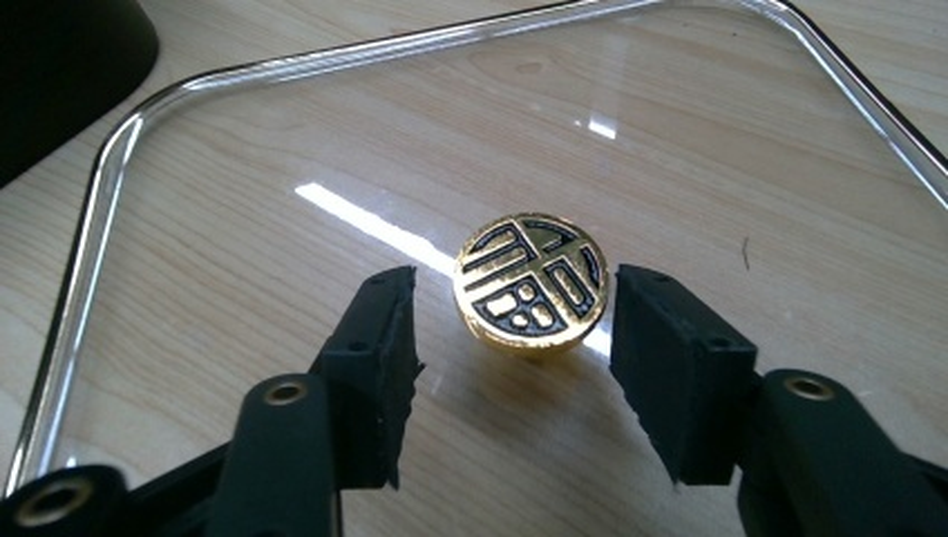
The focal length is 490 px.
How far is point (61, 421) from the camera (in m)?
0.124
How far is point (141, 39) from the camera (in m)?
0.191
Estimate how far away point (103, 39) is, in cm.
17.6
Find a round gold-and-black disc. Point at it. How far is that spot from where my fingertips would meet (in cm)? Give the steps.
Where the fingertips would meet: pixel (511, 296), depth ≈ 11.2 cm
Round gold-and-black disc: pixel (531, 278), depth ≈ 10.3 cm
Ahead = object depth − fingertip depth = 10.3 − 11.2 = -0.9 cm
Right of the fingertips ≈ 0.3 cm
Down from the fingertips ≈ -0.4 cm
Total distance = √(ahead² + right² + down²) = √((-0.9)² + 0.3² + (-0.4)²) = 1.0 cm
